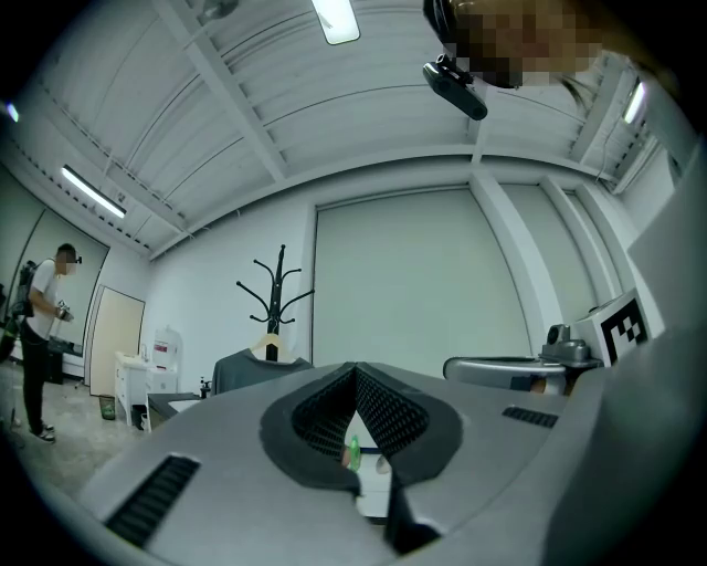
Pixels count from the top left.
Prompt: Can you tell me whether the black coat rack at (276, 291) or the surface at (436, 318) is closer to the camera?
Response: Closer: the black coat rack at (276, 291)

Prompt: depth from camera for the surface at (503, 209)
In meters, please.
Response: That's 1.040 m.

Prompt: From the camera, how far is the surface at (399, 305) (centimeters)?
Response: Roughly 114.1 cm.

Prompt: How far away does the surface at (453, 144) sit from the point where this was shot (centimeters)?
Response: 113.2 cm, roughly.

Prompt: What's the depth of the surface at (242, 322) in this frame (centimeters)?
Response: 120.3 cm, roughly.

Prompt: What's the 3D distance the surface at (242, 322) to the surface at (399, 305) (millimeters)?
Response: My estimate is 1246 mm.

